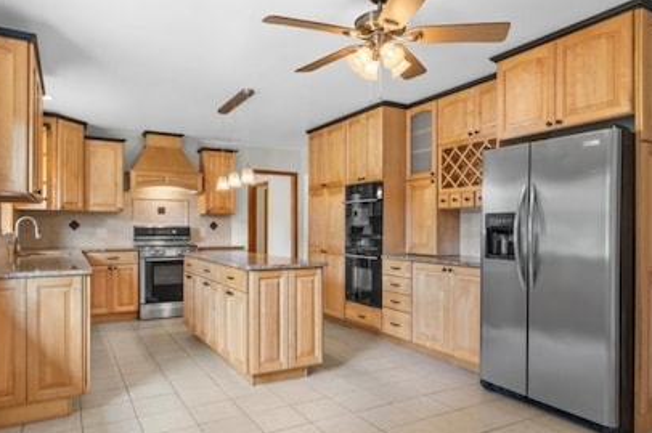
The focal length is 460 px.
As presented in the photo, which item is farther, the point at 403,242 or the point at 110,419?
the point at 403,242

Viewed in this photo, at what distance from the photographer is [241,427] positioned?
107 inches

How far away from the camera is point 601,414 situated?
8.71 feet

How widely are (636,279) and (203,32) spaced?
10.1 feet

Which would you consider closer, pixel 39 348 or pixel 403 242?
pixel 39 348

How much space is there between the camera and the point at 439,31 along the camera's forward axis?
2.30 metres

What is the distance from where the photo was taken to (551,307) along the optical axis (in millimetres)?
2905

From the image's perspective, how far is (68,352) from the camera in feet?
9.24

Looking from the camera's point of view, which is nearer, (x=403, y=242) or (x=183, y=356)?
(x=183, y=356)

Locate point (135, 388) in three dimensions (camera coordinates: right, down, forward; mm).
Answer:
(-1395, 1263, 3332)

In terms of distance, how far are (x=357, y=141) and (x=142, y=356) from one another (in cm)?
311

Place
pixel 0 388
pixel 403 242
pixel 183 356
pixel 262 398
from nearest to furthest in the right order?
pixel 0 388 < pixel 262 398 < pixel 183 356 < pixel 403 242

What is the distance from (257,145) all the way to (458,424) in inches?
208

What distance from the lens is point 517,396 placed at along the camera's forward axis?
3163 mm

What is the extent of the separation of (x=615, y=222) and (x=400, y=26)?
1.62 metres

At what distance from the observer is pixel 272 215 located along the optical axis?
805 cm

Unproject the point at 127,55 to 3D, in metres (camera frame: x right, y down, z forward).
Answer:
(-1.51, -1.22, 3.48)

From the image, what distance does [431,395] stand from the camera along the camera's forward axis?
3.28 meters

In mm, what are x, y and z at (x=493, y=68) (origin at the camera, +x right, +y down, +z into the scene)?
(1369, -1215, 3856)

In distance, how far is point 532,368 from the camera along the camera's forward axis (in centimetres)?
302

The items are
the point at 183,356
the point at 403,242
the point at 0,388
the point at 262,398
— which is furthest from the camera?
the point at 403,242

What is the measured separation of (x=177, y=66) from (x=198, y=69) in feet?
0.55

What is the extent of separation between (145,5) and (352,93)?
7.50 ft
